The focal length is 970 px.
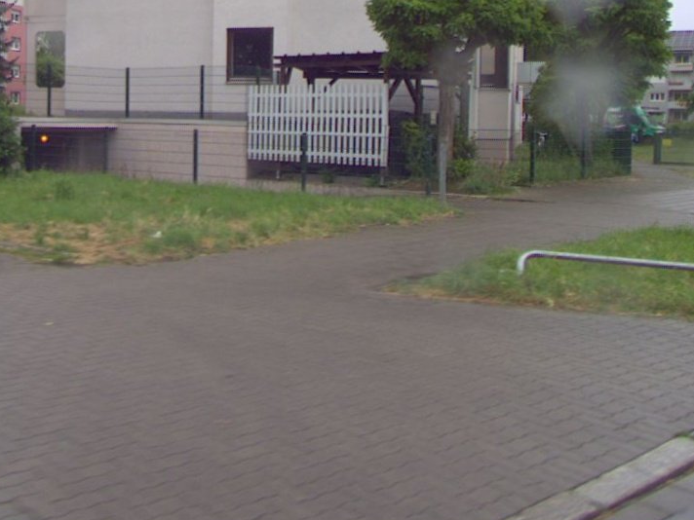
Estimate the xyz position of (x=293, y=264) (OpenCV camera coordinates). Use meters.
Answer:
(-0.52, 0.04, 9.56)

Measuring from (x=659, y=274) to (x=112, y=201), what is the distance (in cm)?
770

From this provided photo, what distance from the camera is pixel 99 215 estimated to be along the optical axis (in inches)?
466

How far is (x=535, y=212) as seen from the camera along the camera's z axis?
15070mm

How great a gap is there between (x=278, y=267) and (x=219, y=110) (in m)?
16.4

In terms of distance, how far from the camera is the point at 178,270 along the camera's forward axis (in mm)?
9142

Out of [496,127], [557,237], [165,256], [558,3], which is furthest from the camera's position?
[496,127]

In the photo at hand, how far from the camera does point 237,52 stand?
3119 centimetres

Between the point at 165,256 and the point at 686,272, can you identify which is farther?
the point at 165,256

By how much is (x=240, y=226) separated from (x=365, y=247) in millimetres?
1580

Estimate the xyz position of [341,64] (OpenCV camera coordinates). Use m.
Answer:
(-0.11, -4.36, 22.68)

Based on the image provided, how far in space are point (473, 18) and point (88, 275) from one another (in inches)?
435

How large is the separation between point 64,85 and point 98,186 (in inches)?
492

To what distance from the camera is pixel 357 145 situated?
65.2 ft

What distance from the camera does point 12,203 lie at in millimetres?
12665

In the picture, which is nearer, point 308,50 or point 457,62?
point 457,62

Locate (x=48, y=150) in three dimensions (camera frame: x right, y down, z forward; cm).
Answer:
(-804, -276, 2531)

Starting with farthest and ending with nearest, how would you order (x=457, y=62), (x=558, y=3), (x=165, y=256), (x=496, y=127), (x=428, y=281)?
(x=496, y=127)
(x=558, y=3)
(x=457, y=62)
(x=165, y=256)
(x=428, y=281)

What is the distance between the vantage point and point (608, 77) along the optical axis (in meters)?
23.5

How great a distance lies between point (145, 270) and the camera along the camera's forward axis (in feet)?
29.6

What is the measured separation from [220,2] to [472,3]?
901cm

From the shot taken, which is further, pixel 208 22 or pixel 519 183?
pixel 208 22

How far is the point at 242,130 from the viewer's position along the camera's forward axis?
21456 millimetres
